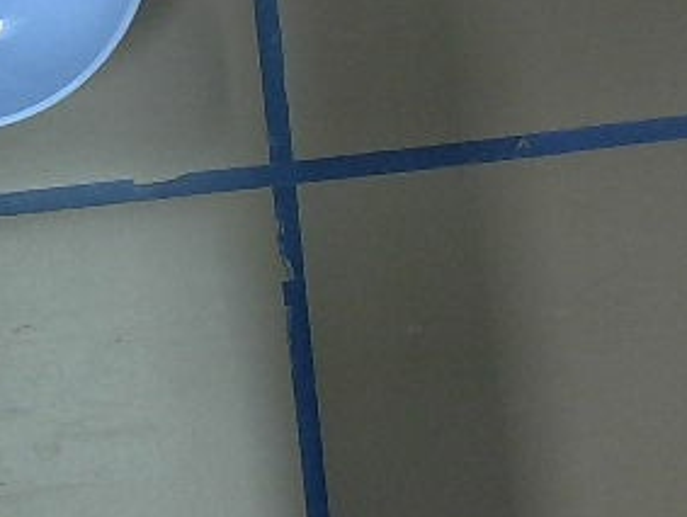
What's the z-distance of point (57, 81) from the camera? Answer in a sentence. That's 16.2 inches.
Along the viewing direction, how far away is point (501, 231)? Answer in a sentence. The camera is 19.6 inches from point (501, 231).
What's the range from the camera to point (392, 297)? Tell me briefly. About 19.5 inches from the camera.
